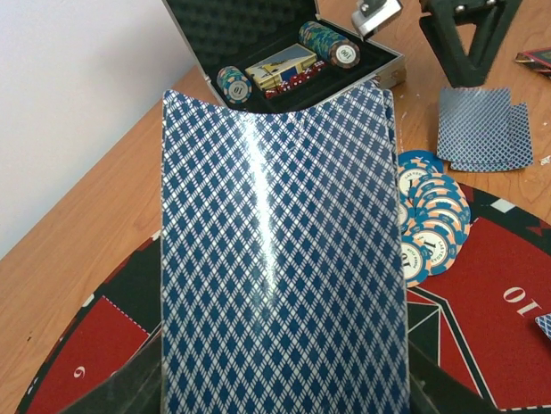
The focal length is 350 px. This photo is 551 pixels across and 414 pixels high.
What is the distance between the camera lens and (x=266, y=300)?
71 mm

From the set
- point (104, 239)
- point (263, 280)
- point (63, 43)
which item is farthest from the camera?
point (63, 43)

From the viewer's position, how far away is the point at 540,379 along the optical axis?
0.20 m

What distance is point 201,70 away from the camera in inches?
20.59

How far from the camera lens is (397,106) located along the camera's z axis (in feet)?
1.29

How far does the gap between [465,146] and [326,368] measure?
0.31 meters

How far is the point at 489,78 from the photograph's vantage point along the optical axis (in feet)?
1.23

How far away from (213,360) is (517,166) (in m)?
0.31

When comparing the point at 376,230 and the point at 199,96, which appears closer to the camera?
the point at 376,230

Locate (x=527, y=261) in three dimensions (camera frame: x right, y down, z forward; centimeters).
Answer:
(17.4, 3.8, 24.0)

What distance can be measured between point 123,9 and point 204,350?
654mm

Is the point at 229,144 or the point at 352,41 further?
the point at 352,41

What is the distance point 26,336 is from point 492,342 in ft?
1.41

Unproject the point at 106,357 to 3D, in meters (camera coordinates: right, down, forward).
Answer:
(-0.152, 0.135, 0.311)

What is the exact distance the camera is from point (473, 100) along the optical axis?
33.6cm

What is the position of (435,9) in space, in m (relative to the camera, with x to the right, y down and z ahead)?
(0.126, -0.156, 0.272)

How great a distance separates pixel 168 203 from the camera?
7.6cm

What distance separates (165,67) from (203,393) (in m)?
0.69

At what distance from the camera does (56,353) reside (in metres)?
0.33

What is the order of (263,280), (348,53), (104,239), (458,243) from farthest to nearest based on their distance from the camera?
(348,53) → (104,239) → (458,243) → (263,280)

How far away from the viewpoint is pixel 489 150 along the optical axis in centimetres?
30.7

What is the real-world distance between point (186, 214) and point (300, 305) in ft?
0.10

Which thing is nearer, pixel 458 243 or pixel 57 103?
pixel 458 243
